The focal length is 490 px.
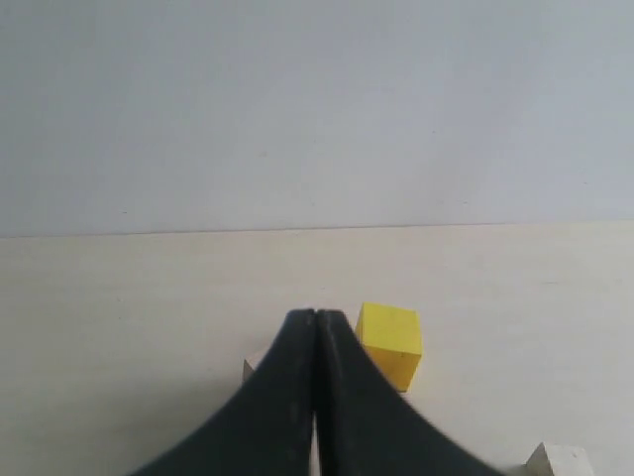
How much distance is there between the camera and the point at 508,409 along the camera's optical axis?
20.41 inches

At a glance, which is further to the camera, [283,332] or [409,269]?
[409,269]

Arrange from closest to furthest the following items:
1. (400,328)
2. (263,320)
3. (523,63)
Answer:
1. (400,328)
2. (263,320)
3. (523,63)

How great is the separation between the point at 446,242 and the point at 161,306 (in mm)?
425

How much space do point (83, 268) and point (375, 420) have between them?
595 mm

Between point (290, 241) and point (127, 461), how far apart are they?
1.140 ft

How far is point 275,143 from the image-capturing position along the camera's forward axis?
2.070ft

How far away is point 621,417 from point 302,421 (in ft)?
1.96

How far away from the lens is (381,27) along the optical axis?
0.57 m

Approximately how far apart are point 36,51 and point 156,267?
27.0 centimetres

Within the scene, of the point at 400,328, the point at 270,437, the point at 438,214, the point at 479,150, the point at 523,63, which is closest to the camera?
the point at 270,437

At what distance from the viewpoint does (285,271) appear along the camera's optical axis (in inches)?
25.15

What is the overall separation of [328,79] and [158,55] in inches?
7.74

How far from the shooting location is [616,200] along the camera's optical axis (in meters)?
0.85

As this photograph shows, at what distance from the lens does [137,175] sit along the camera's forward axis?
61.1 centimetres

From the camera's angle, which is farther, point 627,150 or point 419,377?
point 627,150

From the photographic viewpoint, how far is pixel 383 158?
68.4 centimetres

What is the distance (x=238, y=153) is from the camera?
626 mm

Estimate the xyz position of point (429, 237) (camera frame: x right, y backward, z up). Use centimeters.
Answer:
(17.6, -75.0, -3.3)

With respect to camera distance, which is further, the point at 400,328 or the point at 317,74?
the point at 317,74

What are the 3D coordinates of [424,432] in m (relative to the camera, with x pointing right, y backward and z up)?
(0.015, -0.069, -0.031)

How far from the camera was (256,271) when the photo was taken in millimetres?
630

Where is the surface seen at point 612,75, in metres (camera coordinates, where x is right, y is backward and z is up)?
(0.419, -0.693, 0.197)
